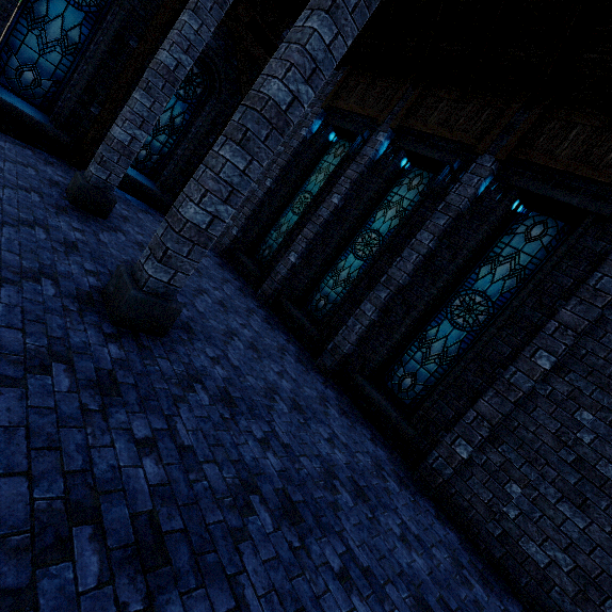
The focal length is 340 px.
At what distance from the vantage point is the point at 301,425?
5003mm

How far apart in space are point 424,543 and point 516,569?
68.5 inches

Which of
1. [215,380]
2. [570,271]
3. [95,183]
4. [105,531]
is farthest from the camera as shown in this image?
[95,183]

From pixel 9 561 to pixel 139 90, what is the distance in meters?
7.22

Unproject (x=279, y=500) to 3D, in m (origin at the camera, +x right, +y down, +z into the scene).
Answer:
(-0.26, 1.91, 3.39)

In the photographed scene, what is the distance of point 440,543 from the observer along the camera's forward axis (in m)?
4.78

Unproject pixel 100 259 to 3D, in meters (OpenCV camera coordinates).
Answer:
(-3.24, -0.73, 5.30)

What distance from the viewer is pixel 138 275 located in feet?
13.6

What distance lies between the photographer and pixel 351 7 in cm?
362

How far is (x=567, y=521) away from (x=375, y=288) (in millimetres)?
4854

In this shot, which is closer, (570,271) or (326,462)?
(326,462)

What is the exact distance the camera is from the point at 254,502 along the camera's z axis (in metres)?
3.15

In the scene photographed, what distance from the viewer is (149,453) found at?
284 centimetres

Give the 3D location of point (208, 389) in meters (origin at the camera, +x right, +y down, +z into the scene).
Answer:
(-1.21, 1.03, 4.21)

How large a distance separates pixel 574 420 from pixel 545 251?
3.02 meters

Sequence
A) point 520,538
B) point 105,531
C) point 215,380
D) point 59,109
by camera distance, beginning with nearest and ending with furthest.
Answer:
point 105,531, point 215,380, point 520,538, point 59,109

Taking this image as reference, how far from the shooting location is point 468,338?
6.71 metres

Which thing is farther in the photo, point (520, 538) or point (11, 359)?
point (520, 538)

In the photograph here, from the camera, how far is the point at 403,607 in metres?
3.28

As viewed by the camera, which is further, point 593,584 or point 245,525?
point 593,584

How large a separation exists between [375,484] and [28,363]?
4481 mm

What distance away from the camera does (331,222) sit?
9.36 meters

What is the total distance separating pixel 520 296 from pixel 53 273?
7.15 meters
